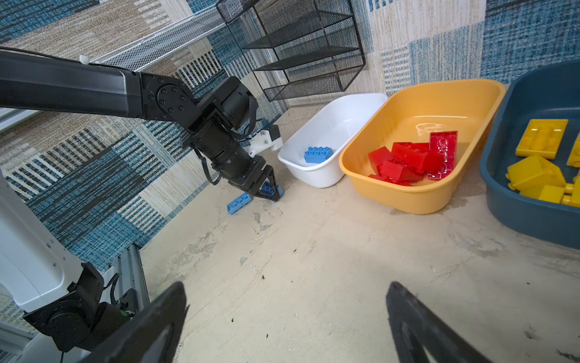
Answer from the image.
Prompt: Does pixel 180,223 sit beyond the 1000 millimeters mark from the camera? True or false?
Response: false

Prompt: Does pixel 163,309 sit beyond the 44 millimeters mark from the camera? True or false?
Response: true

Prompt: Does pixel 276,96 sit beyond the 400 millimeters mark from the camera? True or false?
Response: true

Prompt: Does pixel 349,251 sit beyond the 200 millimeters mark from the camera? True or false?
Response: true

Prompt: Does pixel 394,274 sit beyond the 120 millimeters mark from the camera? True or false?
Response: true

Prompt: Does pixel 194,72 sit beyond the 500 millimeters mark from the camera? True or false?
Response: true

